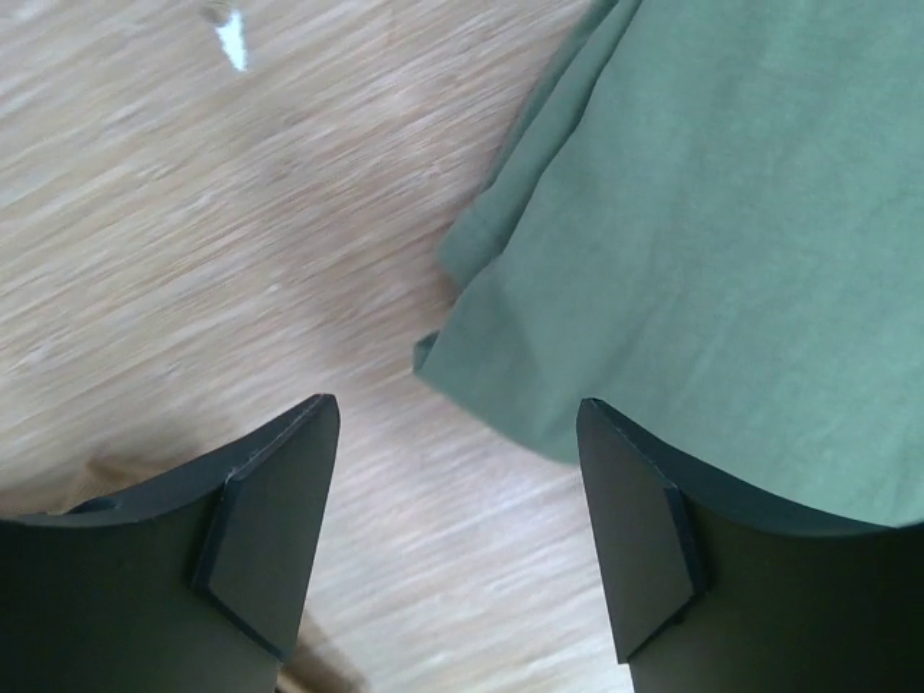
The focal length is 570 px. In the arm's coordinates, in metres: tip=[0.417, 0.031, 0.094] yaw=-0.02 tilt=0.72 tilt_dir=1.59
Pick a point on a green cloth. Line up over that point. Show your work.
Green cloth: pixel (687, 249)
Going straight down, the gripper lands at: (460, 380)
Gap right in the picture ≈ 0.073 m
Gap up in the picture ≈ 0.044 m
Picture right, in the arm's axes = (cos(yaw), sin(yaw)) = (cos(-0.02), sin(-0.02)) = (1.000, -0.020)
Picture up, in the arm's axes = (-sin(yaw), cos(yaw)) = (0.020, 1.000)
Move = gap right × picture right + gap up × picture up = 0.073 × (1.000, -0.020) + 0.044 × (0.020, 1.000) = (0.074, 0.043) m
Target = tip + move = (0.417, 0.031) + (0.074, 0.043) = (0.491, 0.074) m
Length of the move = √(0.074² + 0.043²) = 0.086 m
Already lined up (within 0.02 m)? 0.086 ≥ 0.02, so no
